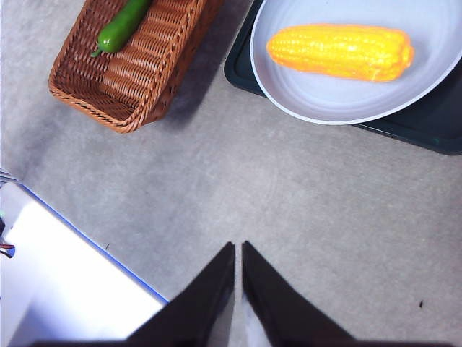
Would the corn take up more of the picture if it were relocated to the green pepper at (122,24)'s position?
Answer: no
Suppose the corn stays put and the green pepper at (122,24) is blown away from it. Would the green pepper at (122,24) drift to the right in the photo?
Answer: no
If the photo were rotated a quarter turn counterclockwise, would the green pepper at (122,24) end up nearer the top or bottom?
Answer: bottom
If you cut the photo in half but wanted to keep the corn, which half would you throw away, left or right?
Answer: left
In the OpenGL convention, where the camera looks down the negative z axis, which object has a z value nearer to zero, the corn or the green pepper at (122,24)?
Answer: the corn
